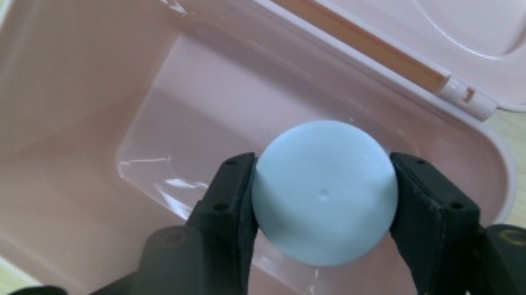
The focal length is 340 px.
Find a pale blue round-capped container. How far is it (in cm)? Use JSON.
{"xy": [324, 203], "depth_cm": 8.8}
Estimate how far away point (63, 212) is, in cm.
20.3
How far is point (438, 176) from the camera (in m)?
0.086
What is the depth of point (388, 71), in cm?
12.6
